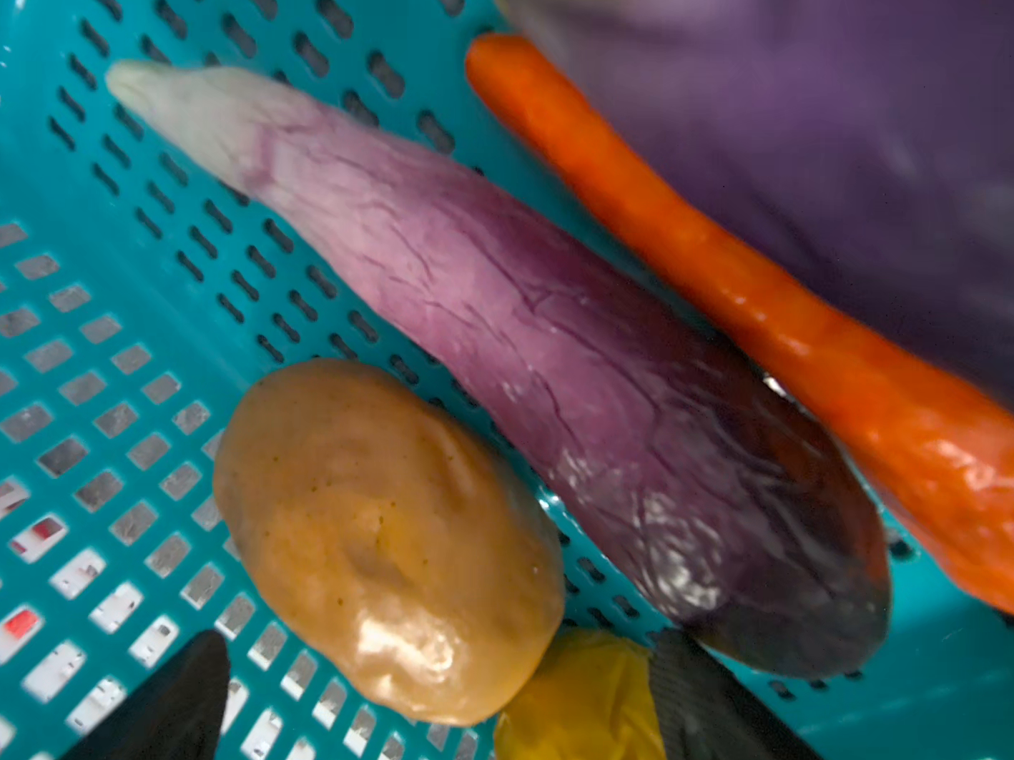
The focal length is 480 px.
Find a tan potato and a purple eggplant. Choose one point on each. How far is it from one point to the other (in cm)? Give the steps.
Tan potato: pixel (383, 543), depth ~ 9.1 cm
Purple eggplant: pixel (525, 326), depth ~ 7.9 cm
Offset in the image plane ~ 4.5 cm
Depth offset = 9.1 - 7.9 = 1.2 cm
Straight-line distance = sqrt(offset in the image plane**2 + depth offset**2) = sqrt(4.5**2 + 1.2**2) = 4.7 cm
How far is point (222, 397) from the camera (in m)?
0.139
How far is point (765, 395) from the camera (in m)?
0.078
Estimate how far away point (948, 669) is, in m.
0.122
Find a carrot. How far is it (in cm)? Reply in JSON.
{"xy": [786, 326], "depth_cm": 7.5}
